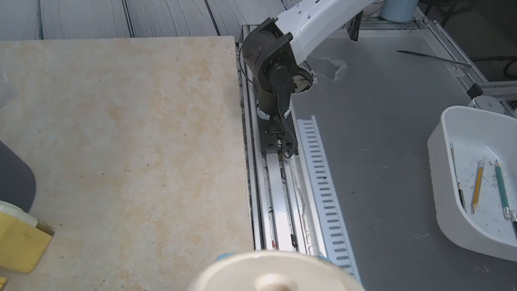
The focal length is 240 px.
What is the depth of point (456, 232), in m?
0.35
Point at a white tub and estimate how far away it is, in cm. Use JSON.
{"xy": [486, 135], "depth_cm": 44.9}
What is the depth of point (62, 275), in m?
0.32
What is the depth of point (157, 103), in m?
0.49
